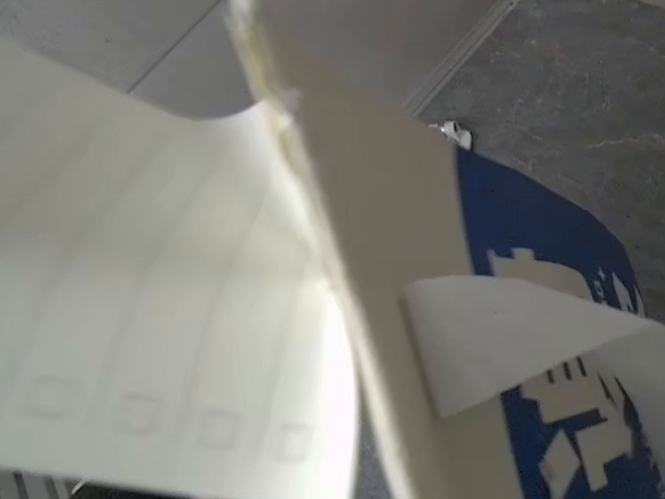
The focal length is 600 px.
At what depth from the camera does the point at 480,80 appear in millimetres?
609

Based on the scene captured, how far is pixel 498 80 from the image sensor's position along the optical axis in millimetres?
602

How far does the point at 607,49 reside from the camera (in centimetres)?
54.1

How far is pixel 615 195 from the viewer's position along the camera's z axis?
0.462m

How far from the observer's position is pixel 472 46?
662 mm

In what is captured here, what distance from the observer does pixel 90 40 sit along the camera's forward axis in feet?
1.865

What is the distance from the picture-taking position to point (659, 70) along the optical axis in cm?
49.6

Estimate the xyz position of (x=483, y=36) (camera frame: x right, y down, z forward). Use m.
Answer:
(0.171, -0.219, 0.658)

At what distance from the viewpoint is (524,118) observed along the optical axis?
0.558 m

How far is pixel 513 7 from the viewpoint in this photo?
0.643m
